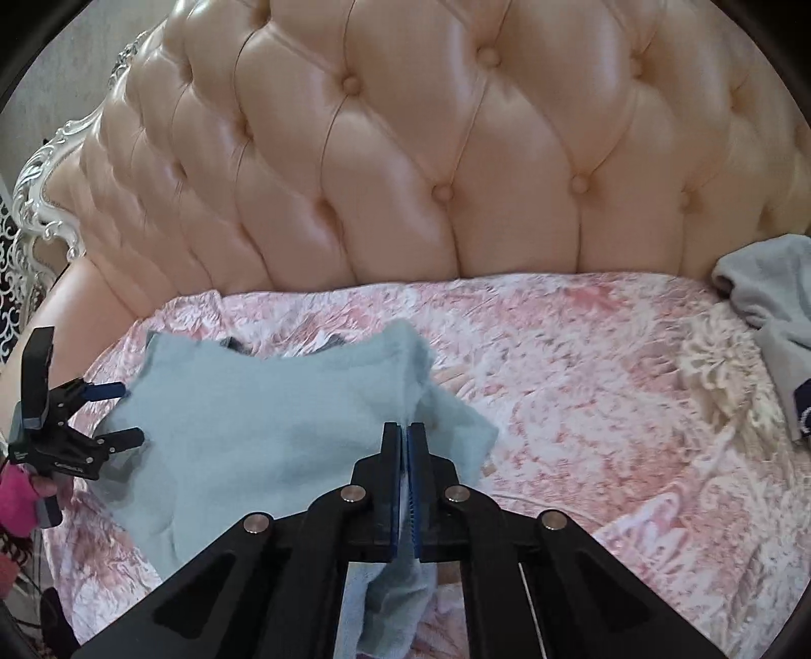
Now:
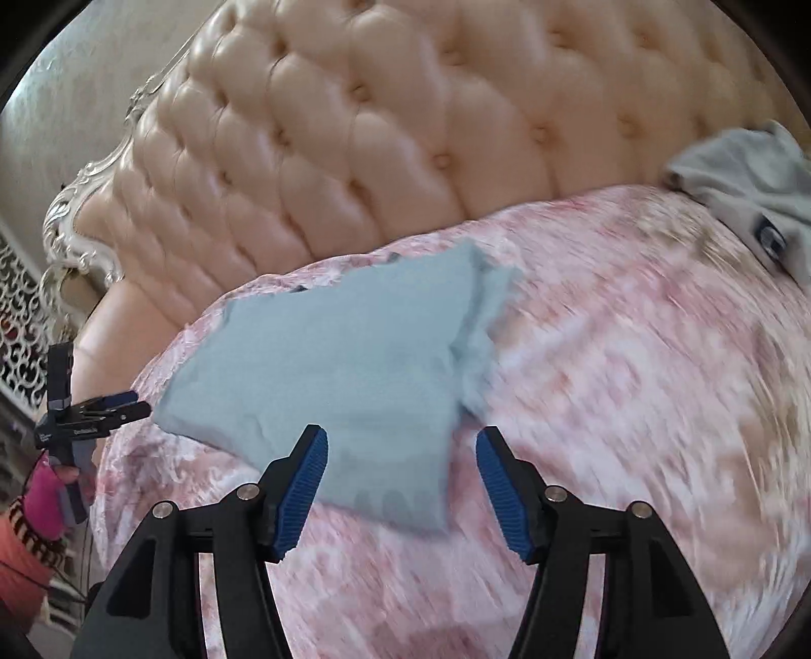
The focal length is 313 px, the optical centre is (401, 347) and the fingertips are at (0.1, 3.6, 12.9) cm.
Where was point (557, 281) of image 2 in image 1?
[554, 465]
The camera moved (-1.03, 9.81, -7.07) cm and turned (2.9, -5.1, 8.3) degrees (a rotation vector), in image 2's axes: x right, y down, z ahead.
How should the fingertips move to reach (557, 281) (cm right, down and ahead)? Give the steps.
Match in image 1: (554, 465)
Lens distortion: too large to triangulate
Depth ~ 19.2 cm
Right of the camera ~ 10.7 cm
Down from the camera ~ -4.5 cm
From the fingertips = (right, down, depth) - fingertips = (10.7, -4.5, 19.2) - (0.1, 3.6, 12.9) = (10.6, -8.1, 6.3) cm
Is that point where the fingertips would close? no
